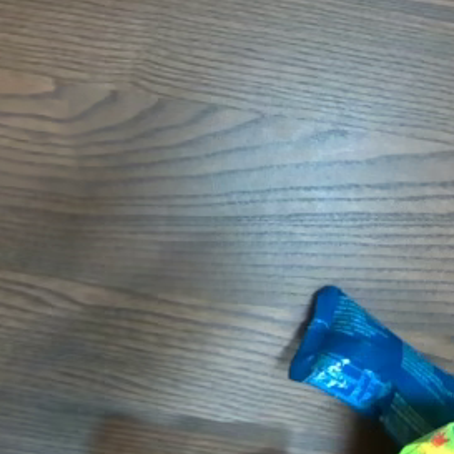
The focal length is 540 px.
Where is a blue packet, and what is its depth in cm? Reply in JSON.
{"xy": [353, 358], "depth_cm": 31.1}
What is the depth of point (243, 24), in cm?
34.7
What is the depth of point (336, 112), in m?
0.35
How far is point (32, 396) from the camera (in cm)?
32.9
